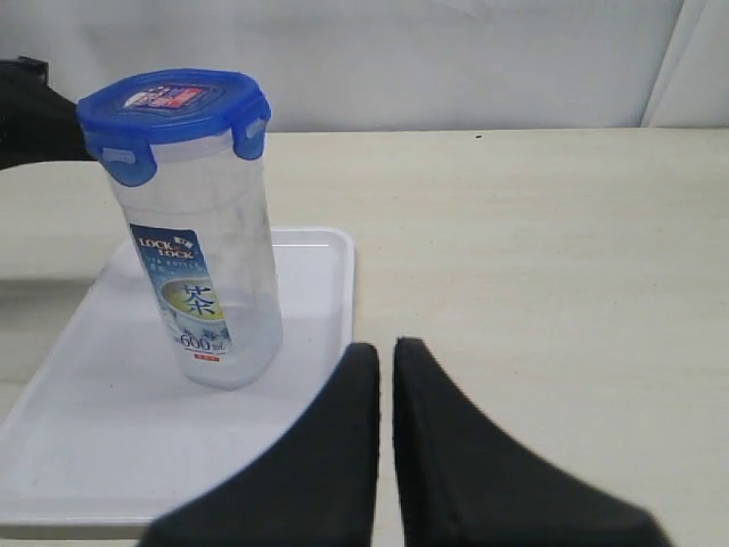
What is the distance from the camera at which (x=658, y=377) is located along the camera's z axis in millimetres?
357

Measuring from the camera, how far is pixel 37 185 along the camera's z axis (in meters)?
0.573

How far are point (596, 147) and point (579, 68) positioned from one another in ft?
0.290

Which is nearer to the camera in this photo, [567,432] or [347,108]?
[567,432]

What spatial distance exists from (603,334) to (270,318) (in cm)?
22.7

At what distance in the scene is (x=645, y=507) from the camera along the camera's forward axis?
0.287m

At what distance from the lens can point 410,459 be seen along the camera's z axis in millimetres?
88

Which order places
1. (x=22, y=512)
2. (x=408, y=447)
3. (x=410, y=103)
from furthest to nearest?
1. (x=410, y=103)
2. (x=22, y=512)
3. (x=408, y=447)

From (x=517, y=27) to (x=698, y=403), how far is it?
0.421 meters

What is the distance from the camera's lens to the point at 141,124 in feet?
0.740

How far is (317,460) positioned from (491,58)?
0.620 m

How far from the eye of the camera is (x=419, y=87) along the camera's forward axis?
0.649 m

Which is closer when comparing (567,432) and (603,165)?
(567,432)

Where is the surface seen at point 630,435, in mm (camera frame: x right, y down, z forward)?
(152, 106, 322)

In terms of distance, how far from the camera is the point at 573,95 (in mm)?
646

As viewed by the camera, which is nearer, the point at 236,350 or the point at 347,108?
the point at 236,350

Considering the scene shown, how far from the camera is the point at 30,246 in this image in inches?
18.97

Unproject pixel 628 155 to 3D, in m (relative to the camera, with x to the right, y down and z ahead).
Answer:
(0.286, -0.101, 0.611)

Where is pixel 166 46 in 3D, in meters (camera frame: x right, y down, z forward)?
(-0.222, -0.230, 0.641)

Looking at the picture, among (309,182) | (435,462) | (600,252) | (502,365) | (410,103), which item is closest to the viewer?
(435,462)

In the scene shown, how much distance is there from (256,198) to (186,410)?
5.73 inches

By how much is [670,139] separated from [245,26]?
494mm

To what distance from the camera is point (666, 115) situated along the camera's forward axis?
649 mm
